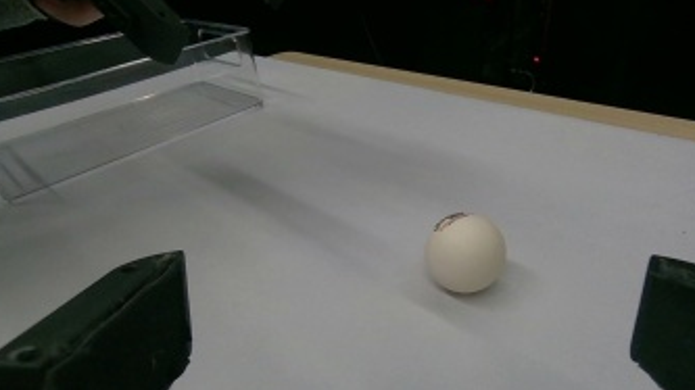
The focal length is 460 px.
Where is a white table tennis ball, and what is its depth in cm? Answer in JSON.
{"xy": [464, 247], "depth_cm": 21.1}
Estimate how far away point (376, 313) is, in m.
0.229
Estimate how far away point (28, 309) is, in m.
0.260
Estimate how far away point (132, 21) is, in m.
0.191
